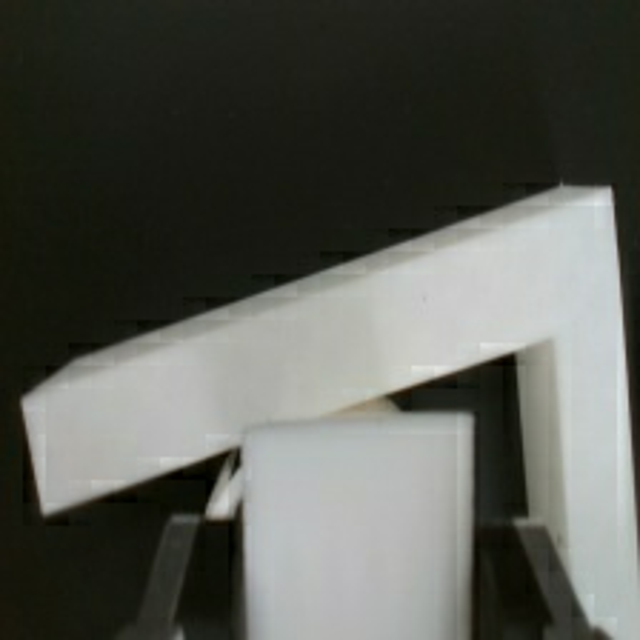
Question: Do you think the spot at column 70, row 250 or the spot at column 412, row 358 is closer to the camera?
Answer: the spot at column 412, row 358

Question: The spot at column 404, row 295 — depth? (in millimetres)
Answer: 128 mm

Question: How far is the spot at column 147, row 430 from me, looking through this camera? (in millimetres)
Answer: 131 mm

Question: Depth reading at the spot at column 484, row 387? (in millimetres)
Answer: 161 mm

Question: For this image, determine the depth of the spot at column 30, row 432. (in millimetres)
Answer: 130 mm

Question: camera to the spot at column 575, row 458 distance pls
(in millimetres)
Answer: 132 mm

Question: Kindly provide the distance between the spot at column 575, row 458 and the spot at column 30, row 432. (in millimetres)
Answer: 158 mm

